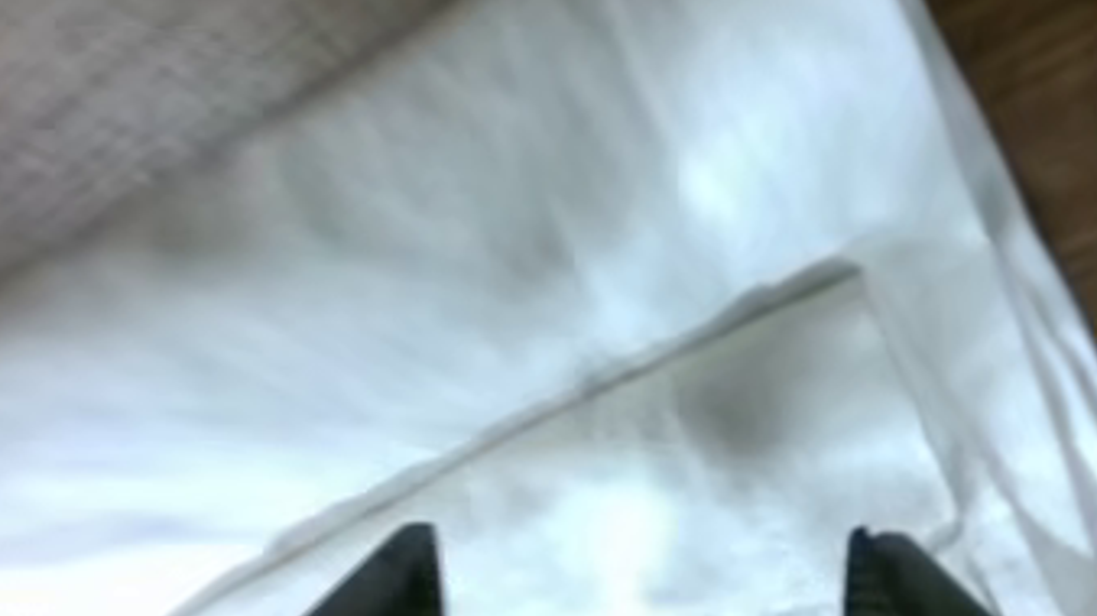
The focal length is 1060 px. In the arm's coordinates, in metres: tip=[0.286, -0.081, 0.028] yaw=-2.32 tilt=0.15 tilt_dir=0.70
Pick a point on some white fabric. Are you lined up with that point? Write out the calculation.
White fabric: pixel (608, 303)
Going straight down, the gripper lands at: (711, 370)
Error right in the picture: about -0.012 m
Error up in the picture: about 0.010 m
Picture right, in the arm's axes = (cos(yaw), sin(yaw)) = (cos(-2.32), sin(-2.32)) = (-0.681, -0.732)
Picture up, in the arm's axes = (-sin(yaw), cos(yaw)) = (0.732, -0.681)
Move = error right * picture right + error up * picture up = -0.012 * (-0.681, -0.732) + 0.010 * (0.732, -0.681) = (0.015, 0.002) m
Target = tip + move = (0.286, -0.081) + (0.015, 0.002) = (0.301, -0.079) m
Length of the move = sqrt(0.015^2 + 0.002^2) = 0.015 m
Lined up (within 0.02 m)? 0.015 < 0.02, so yes
